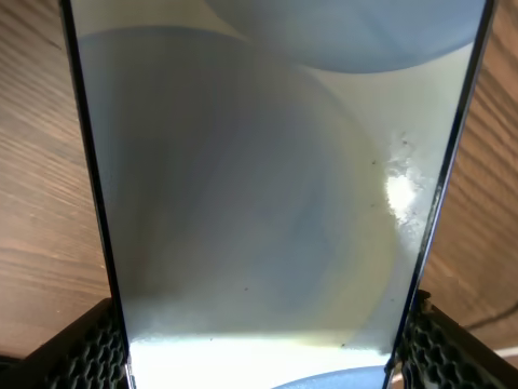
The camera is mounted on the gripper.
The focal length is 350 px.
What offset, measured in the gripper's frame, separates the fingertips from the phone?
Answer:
That's 0.3 cm to the right, 4.3 cm up and 0.6 cm back.
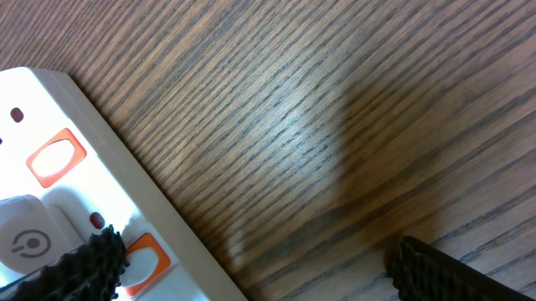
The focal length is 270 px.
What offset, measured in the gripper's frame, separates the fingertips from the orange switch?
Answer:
That's 4.6 cm to the left, 0.8 cm down and 0.4 cm forward.
